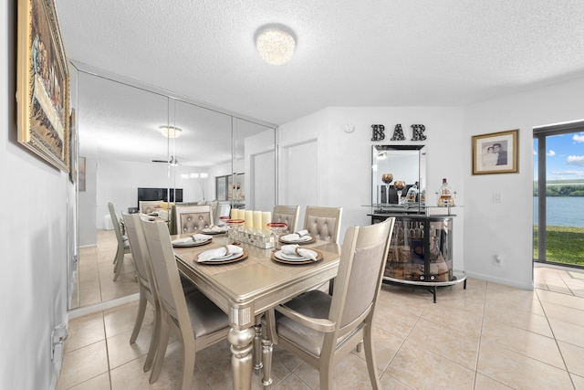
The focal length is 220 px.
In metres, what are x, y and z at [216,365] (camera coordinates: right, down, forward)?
(-0.50, 1.13, 1.43)

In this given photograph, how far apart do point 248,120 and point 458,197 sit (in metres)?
3.37

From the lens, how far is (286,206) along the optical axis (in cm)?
245

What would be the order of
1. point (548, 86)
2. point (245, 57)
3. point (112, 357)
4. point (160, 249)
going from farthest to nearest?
point (548, 86) > point (245, 57) > point (112, 357) > point (160, 249)

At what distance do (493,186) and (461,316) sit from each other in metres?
1.81

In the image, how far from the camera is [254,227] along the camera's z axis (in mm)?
1746

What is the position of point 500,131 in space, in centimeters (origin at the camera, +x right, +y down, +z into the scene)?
(267, -82, 277)

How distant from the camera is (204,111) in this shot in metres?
3.06

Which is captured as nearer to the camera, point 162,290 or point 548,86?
point 162,290

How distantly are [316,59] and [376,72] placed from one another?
0.69 metres

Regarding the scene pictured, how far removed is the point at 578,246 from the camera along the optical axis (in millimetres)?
2896

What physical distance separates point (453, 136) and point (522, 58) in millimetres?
1118

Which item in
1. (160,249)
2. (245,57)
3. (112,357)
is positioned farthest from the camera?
(245,57)

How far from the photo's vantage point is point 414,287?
96.3 inches

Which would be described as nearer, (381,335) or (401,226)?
(381,335)

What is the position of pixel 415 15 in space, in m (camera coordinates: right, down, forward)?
(0.89, -1.28, 1.56)

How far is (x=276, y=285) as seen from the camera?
3.23 ft

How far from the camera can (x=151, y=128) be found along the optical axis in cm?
286

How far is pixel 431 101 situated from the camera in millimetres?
2920

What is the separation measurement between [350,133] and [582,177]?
301 centimetres

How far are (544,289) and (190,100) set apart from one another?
193 inches

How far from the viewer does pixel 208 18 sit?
1.58 metres

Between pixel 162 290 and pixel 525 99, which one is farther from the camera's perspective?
pixel 525 99
